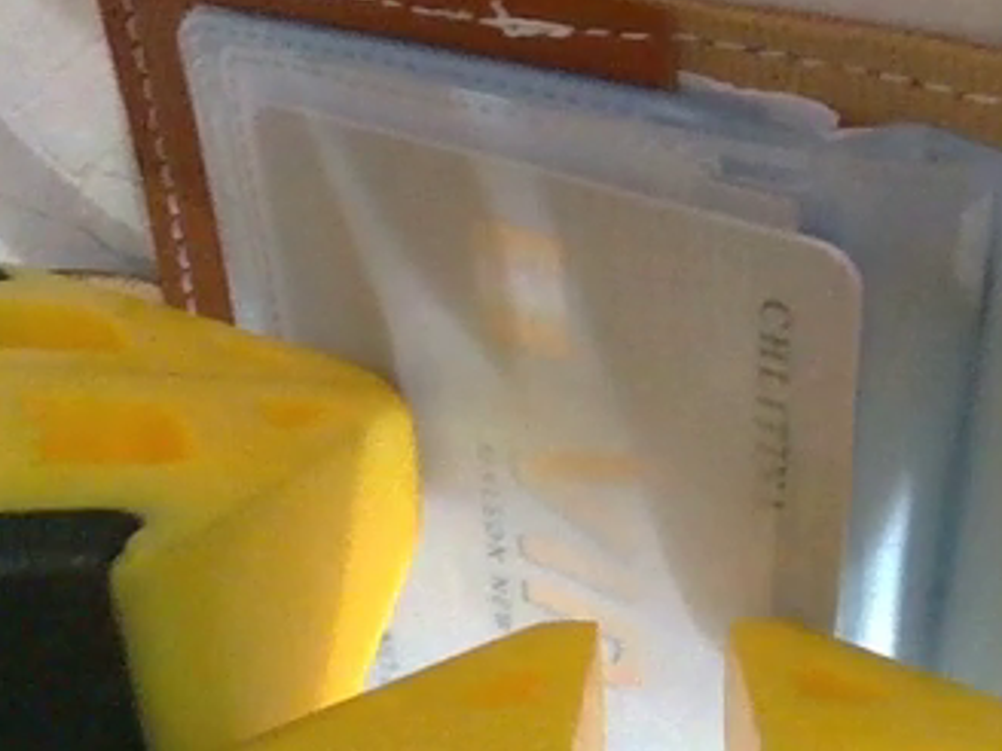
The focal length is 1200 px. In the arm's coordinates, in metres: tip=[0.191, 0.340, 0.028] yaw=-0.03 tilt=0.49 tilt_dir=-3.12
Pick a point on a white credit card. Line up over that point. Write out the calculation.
White credit card: at (627, 364)
Where the gripper would land: (691, 637)
Gap right in the image ~ -0.006 m
Gap up in the image ~ 0.024 m
Image right, in the arm's axes = (cos(yaw), sin(yaw)) = (cos(-0.03), sin(-0.03)) = (1.000, -0.030)
Image up, in the arm's axes = (-sin(yaw), cos(yaw)) = (0.030, 1.000)
Move = gap right * image right + gap up * image up = -0.006 * (1.000, -0.030) + 0.024 * (0.030, 1.000) = (-0.005, 0.024) m
Target = tip + move = (0.191, 0.340) + (-0.005, 0.024) = (0.186, 0.364) m
Length of the move = sqrt((-0.005)**2 + 0.024**2) = 0.025 m
Lined up to begin with (within 0.02 m)? 0.025 >= 0.02, so no
